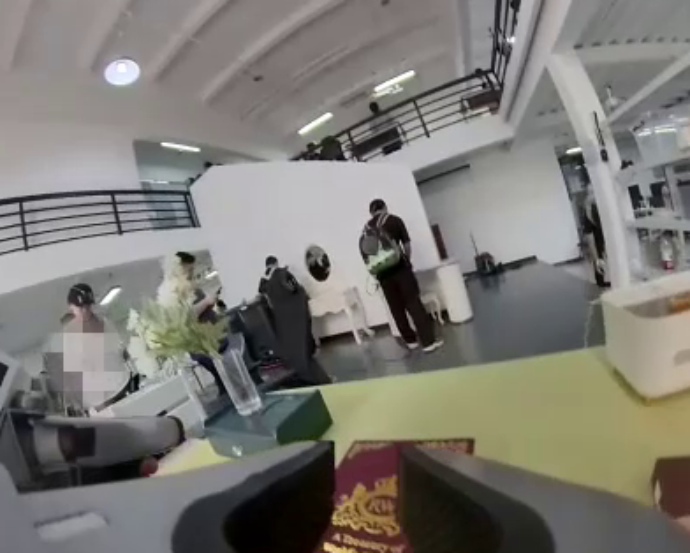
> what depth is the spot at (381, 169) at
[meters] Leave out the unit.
3.45
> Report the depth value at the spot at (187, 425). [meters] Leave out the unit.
0.98
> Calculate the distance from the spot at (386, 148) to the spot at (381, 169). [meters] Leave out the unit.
2.29
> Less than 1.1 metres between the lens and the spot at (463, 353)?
no
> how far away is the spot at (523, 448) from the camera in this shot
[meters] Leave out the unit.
0.26
